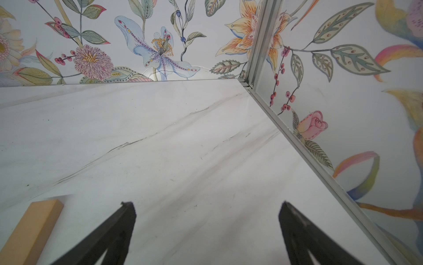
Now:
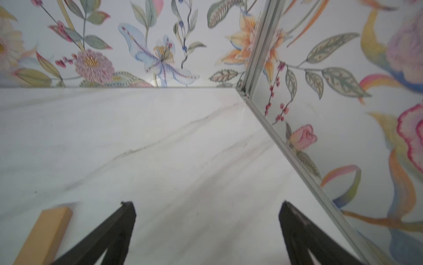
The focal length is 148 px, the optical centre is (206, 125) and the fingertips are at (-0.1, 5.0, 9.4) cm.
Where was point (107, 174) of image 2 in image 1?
[101, 166]
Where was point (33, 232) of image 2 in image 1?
[20, 224]
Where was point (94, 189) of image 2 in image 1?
[87, 182]
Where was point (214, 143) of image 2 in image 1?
[215, 134]
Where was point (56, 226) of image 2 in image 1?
[45, 218]
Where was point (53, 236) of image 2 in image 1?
[40, 228]
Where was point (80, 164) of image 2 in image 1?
[74, 157]
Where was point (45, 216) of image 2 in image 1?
[34, 208]
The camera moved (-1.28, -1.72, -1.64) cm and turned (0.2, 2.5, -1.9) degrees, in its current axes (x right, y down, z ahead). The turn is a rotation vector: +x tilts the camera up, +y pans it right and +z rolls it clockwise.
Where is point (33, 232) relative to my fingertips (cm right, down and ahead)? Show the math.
Same point in image 1: (20, 224)
Lens distortion: small
Corrected for the turn = (20, 224) rotated by (-0.2, -2.5, 1.9) degrees = (-2, 224)
Disparity in x = -2 - 33 = -35 px
Pixels from centre = -2 - 206 = -208 px
Depth = (focal length * move right - pixels from centre * move ahead) / disparity = (148 * (-1.28) - (-208) * (-1.64)) / (-35) = (-189.44 - 341.12) / (-35) = -530.56 / (-35) = 15.2 cm
Right of the camera ≈ -17.8 cm
Down from the camera ≈ 10.3 cm
Offset = (right, down, depth) - fingertips = (-17.8, 10.3, 15.2) - (-0.1, 5.0, 9.4) = (-17.7, 5.3, 5.8) cm
Between the fingers? no
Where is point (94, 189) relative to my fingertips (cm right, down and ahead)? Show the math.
Same point in image 1: (87, 182)
Lens distortion: small
Corrected for the turn = (87, 182) rotated by (-0.2, -2.5, 1.9) degrees = (74, 181)
Disparity in x = 74 - 94 = -20 px
Pixels from centre = 74 - 206 = -132 px
Depth = (focal length * move right - pixels from centre * move ahead) / disparity = (148 * (-1.28) - (-132) * (-1.64)) / (-20) = (-189.44 - 216.48) / (-20) = -405.92 / (-20) = 20.3 cm
Right of the camera ≈ -15.5 cm
Down from the camera ≈ 8.2 cm
Offset = (right, down, depth) - fingertips = (-15.5, 8.2, 20.3) - (-0.1, 5.0, 9.4) = (-15.4, 3.2, 10.9) cm
Between the fingers? no
